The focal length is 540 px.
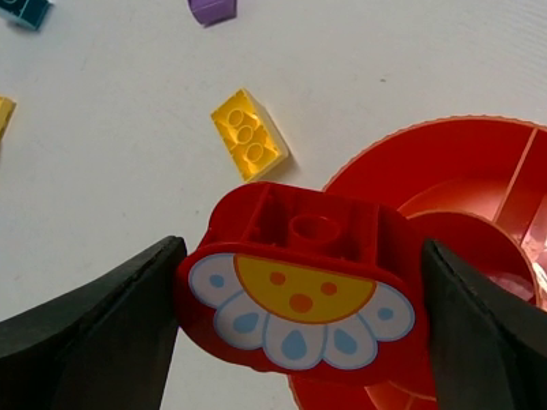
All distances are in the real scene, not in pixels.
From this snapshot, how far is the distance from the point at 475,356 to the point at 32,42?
0.569 metres

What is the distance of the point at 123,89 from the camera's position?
464mm

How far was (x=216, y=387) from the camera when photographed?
34.6 cm

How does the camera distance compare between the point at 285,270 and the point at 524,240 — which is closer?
the point at 285,270

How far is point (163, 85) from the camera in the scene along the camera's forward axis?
1.441 feet

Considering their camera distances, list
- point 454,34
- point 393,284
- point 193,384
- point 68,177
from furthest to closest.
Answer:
1. point 68,177
2. point 193,384
3. point 454,34
4. point 393,284

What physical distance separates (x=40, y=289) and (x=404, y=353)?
394mm

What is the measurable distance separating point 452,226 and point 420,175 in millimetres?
72

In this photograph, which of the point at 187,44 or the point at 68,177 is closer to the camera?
the point at 187,44

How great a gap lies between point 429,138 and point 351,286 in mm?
122

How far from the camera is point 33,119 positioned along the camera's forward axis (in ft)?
1.701

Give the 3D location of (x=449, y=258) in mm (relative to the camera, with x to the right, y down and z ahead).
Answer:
(42, 13, 126)

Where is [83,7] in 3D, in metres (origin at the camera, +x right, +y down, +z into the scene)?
(-0.180, -0.189, 0.523)

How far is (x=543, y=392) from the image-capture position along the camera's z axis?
64 mm

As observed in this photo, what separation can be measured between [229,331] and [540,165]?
0.469 feet

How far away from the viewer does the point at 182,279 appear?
5.15 inches

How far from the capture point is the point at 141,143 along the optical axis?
435mm

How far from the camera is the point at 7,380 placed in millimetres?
69

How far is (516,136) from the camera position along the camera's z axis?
0.201 metres

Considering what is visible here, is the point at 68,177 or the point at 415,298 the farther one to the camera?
the point at 68,177

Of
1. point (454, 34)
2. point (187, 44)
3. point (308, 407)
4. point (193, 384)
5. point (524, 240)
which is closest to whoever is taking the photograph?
point (308, 407)

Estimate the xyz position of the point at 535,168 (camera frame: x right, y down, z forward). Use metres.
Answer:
(0.103, -0.015, 0.201)

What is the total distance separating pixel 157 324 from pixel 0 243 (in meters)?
0.428
